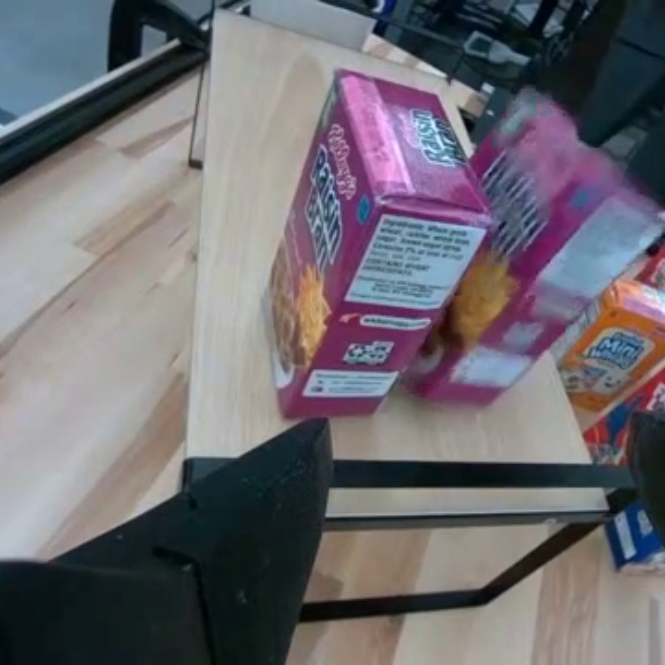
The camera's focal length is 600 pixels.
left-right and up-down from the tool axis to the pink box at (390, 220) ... left: 1 inch, up: 1 inch
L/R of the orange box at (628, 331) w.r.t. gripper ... right
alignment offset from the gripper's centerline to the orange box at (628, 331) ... right: 6.1 inches and down: 4.1 inches
